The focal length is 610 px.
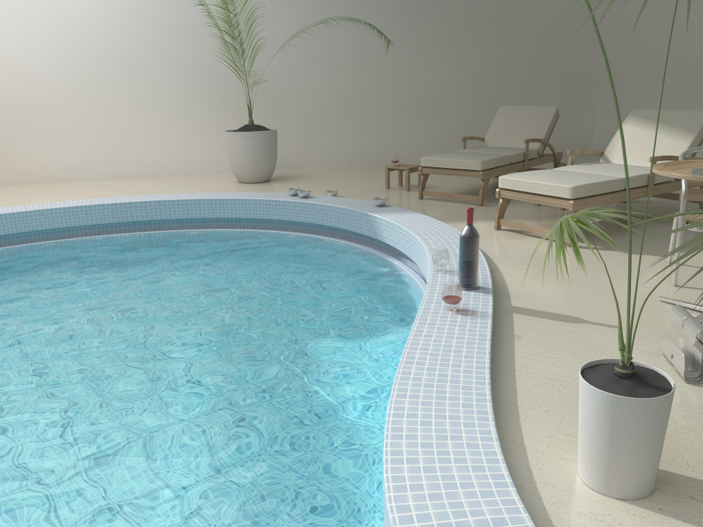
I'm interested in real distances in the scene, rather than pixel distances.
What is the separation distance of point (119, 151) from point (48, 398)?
601cm

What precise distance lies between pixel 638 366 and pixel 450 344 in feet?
2.87

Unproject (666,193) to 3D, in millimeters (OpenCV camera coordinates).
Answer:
(2821, -623, 5445)

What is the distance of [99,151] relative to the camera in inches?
323

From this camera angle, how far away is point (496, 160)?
5.90 m

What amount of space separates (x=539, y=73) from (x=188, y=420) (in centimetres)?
819

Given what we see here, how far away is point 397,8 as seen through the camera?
8.47 metres

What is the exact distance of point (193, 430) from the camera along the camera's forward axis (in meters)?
2.59

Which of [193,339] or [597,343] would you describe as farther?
[193,339]

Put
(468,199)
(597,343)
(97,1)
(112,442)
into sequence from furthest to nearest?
(97,1)
(468,199)
(597,343)
(112,442)

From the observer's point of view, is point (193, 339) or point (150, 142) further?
point (150, 142)

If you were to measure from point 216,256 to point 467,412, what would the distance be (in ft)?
12.0

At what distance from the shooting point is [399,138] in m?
8.97

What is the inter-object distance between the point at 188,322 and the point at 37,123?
18.4 ft

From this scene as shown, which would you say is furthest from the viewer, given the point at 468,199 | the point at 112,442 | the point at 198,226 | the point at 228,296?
the point at 198,226

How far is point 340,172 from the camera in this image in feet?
27.5

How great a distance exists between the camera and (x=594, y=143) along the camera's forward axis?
31.6 feet

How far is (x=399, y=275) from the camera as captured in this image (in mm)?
4626

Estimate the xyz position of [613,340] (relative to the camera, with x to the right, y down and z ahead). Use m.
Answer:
(1.18, 0.35, 2.74)

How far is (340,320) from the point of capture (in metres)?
3.77

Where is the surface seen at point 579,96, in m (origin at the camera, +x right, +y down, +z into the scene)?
(3.50, -2.57, 9.36)

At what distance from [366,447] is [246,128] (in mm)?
5743

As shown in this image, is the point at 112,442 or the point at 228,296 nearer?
the point at 112,442
